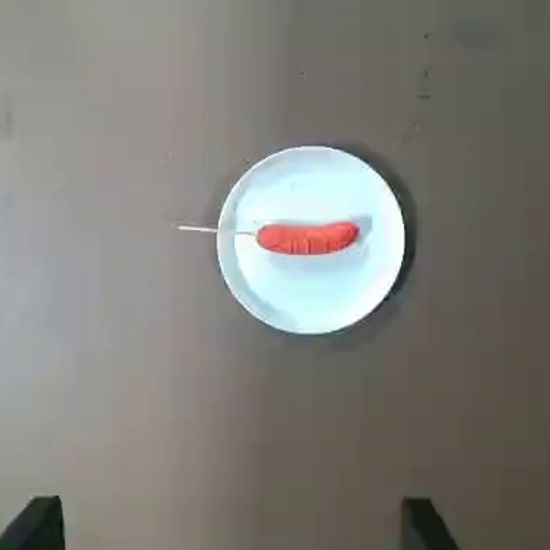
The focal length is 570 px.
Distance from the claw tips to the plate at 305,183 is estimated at 17.5 in.
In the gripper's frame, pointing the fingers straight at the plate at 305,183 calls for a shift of 1.8 in right and 4.9 in up.
